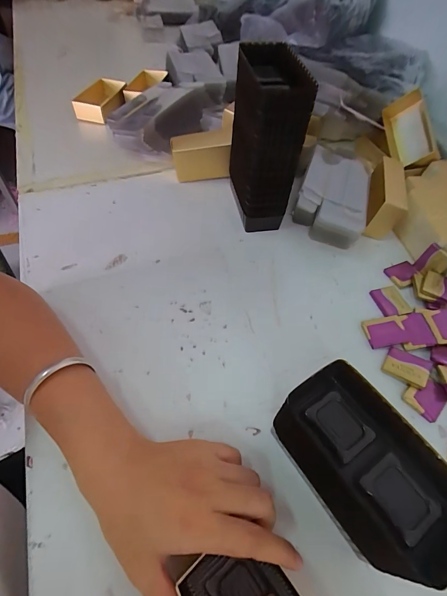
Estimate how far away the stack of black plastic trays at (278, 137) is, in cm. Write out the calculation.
Opposite edges: (280, 42), (265, 231)
True size ~ 22.8 cm
Size in the image = sqrt((280 - 265)**2 + (231 - 42)**2) = 190 px
Focal length ~ 310 px
Distance from the camera = focal length * true size / size in the image = 310 * 22.8 / 190 = 37.2 cm
